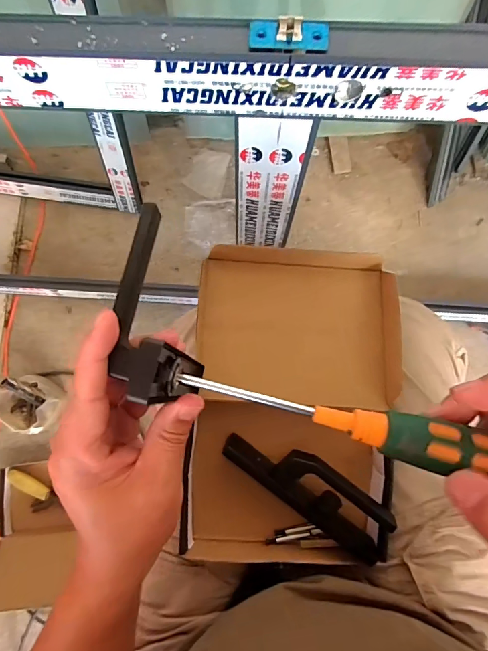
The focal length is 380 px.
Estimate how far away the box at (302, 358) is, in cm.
39.2
